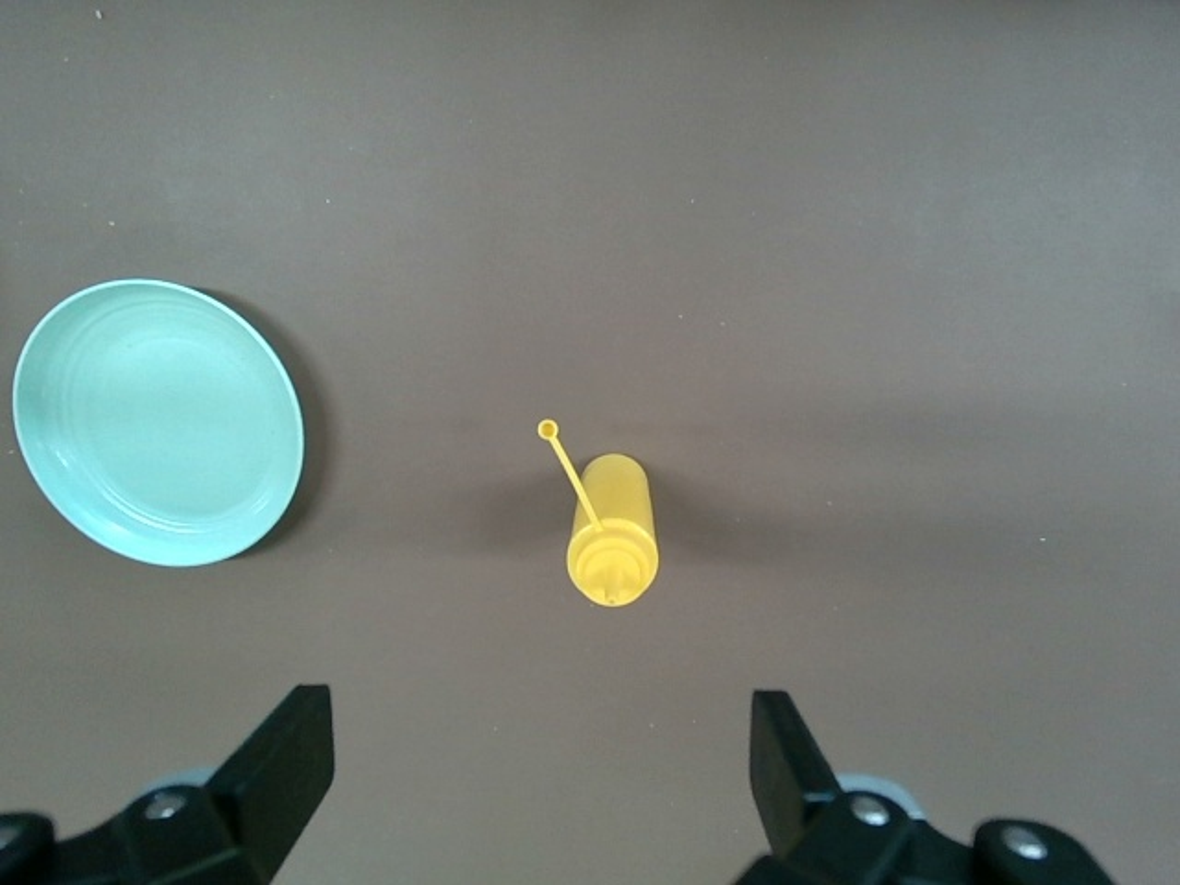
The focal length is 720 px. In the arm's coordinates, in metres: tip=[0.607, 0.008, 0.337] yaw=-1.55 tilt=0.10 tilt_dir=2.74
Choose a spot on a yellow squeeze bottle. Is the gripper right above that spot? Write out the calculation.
Yellow squeeze bottle: at (613, 561)
Spot straight below the gripper: (592, 433)
Gap right in the picture ≈ 0.014 m
Gap up in the picture ≈ -0.036 m
Picture right, in the arm's axes = (cos(yaw), sin(yaw)) = (cos(-1.55), sin(-1.55)) = (0.021, -1.000)
Picture up, in the arm's axes = (-sin(yaw), cos(yaw)) = (1.000, 0.021)
Move = gap right * picture right + gap up * picture up = 0.014 * (0.021, -1.000) + (-0.036) * (1.000, 0.021) = (-0.036, -0.015) m
New position = tip + move = (0.607, 0.008) + (-0.036, -0.015) = (0.571, -0.007) m
Length of the move = sqrt((-0.036)^2 + (-0.015)^2) = 0.039 m
Lined up (within 0.02 m)? 0.039 >= 0.02, so no
